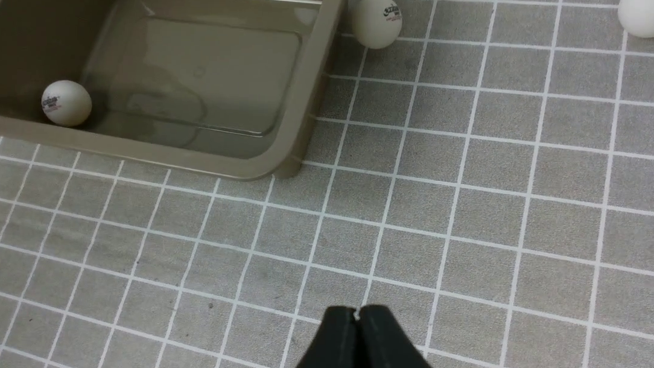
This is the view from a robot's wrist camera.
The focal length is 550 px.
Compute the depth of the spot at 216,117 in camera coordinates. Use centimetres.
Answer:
47.2 cm.
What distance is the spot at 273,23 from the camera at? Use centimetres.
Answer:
48.8 cm.
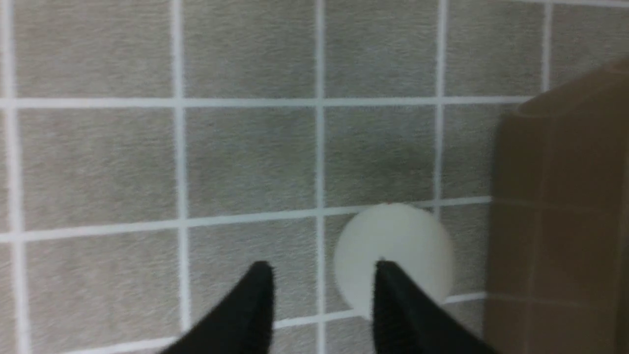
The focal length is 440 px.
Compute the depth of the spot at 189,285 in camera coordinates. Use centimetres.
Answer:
15.3 cm.
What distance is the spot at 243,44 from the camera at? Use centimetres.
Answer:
15.4 cm.
